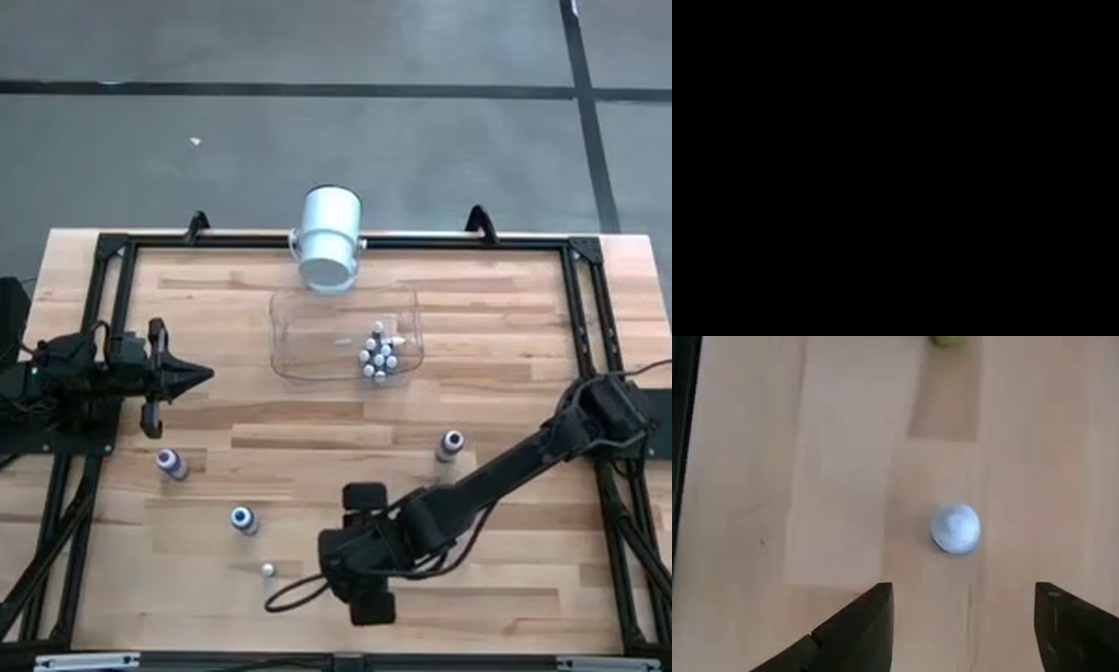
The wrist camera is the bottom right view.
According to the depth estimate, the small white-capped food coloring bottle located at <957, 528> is 6 inches from the camera.
